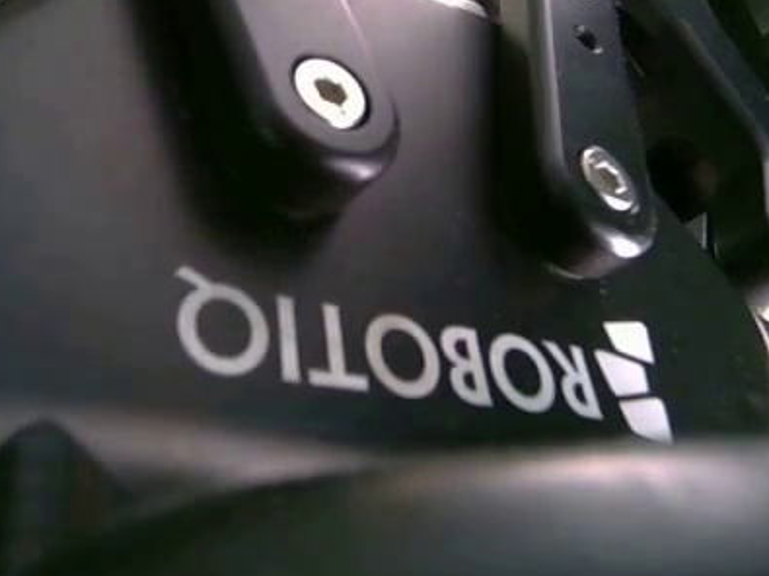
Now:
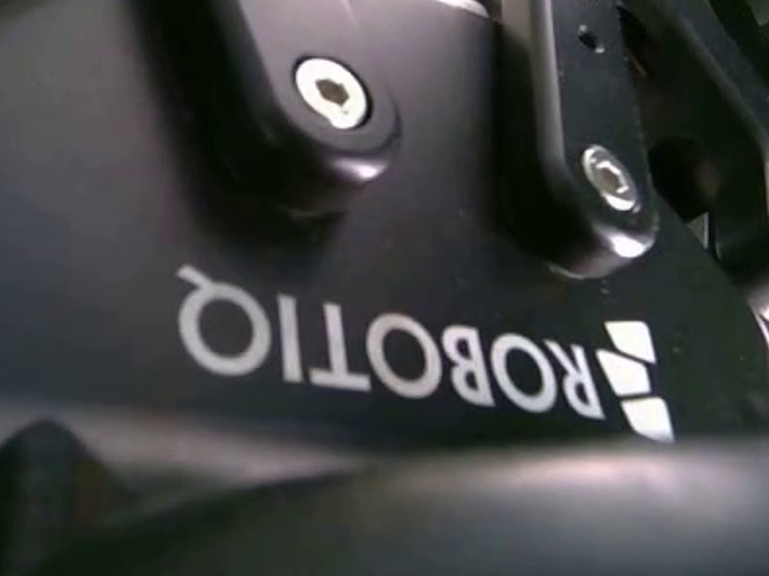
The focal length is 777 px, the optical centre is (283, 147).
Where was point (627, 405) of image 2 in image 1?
moved
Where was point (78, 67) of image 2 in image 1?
moved
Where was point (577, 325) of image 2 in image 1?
on the gripper
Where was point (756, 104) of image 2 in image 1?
on the gripper
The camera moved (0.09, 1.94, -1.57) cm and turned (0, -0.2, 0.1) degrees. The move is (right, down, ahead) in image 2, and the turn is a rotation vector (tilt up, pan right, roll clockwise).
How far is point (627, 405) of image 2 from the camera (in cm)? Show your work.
In image 1: it moved, so can't triangulate
Depth ≈ 7.9 cm
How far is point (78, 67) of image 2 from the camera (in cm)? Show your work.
In image 1: it moved, so can't triangulate
Depth ≈ 7.3 cm
